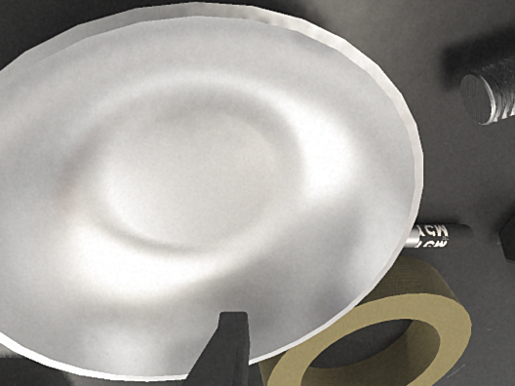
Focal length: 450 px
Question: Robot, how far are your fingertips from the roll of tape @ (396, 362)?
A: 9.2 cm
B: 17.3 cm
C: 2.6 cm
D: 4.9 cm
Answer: B

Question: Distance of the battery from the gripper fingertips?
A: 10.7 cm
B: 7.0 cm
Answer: A

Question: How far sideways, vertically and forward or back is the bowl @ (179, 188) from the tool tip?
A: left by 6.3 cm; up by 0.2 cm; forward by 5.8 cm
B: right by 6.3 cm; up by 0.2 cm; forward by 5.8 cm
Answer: A

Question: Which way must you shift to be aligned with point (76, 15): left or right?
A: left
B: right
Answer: A

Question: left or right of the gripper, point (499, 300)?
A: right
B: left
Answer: A

